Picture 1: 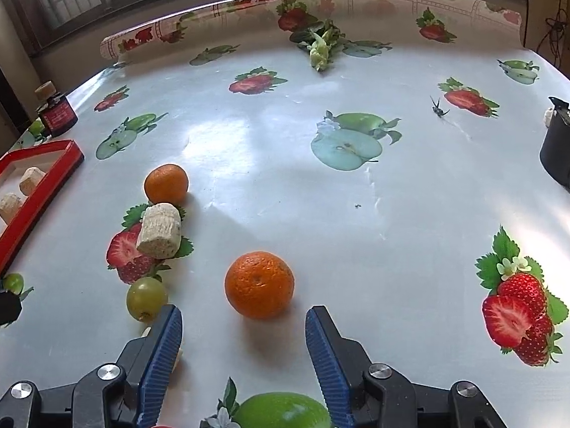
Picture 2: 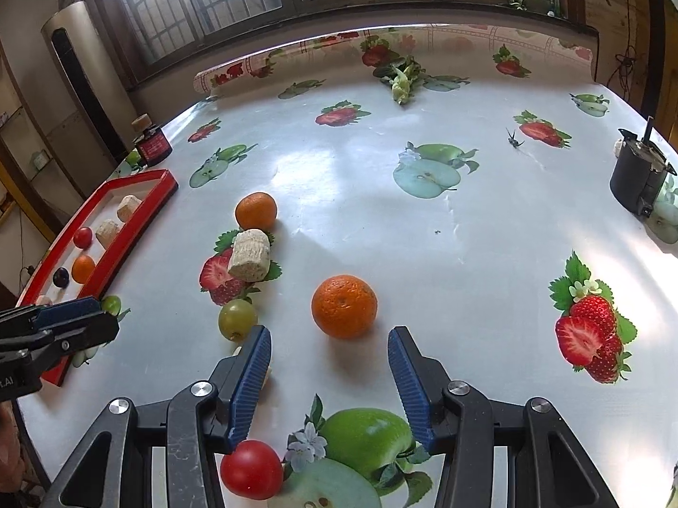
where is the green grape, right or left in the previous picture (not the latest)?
Left.
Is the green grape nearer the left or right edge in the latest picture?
Left.
